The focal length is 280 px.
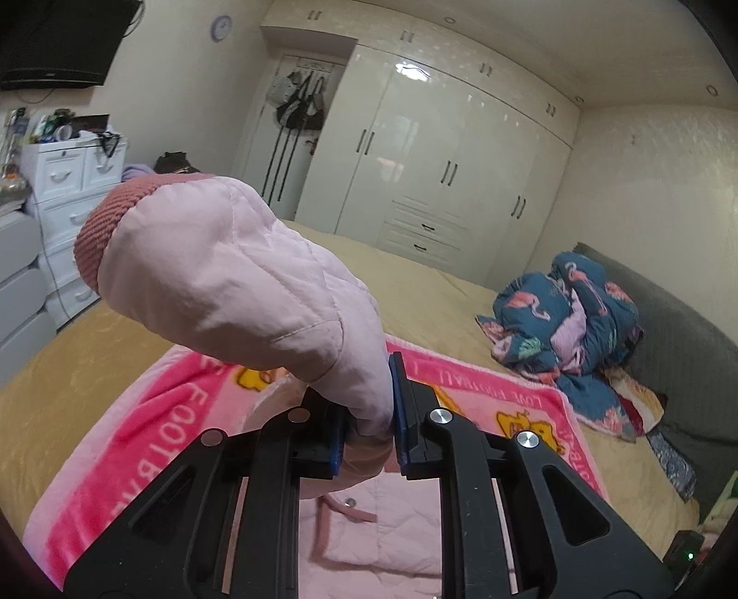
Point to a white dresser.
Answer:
(64, 184)

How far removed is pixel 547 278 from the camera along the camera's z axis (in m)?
1.118

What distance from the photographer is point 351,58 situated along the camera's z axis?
1.882 metres

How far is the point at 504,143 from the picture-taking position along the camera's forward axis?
221.0 cm

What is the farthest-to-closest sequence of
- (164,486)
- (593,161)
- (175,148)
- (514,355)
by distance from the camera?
(593,161) → (175,148) → (514,355) → (164,486)

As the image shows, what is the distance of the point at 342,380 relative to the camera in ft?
0.239

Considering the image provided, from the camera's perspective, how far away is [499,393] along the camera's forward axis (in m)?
0.709

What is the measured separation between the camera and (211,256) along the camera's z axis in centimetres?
6.1

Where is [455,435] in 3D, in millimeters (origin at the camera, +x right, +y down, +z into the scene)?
(24, 39, 68)

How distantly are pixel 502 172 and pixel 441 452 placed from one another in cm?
285.4

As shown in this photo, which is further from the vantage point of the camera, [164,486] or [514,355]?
[514,355]

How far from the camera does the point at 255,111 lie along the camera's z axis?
8.326 ft

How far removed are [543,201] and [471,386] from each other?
260.2 cm

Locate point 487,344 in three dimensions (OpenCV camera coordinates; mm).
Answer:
(457, 199, 1016)

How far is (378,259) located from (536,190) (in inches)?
81.45

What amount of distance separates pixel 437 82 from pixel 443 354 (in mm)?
2401

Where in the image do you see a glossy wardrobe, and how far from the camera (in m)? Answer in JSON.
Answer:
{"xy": [442, 170], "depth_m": 2.341}

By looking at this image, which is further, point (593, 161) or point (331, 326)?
point (593, 161)

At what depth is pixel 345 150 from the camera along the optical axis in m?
2.263
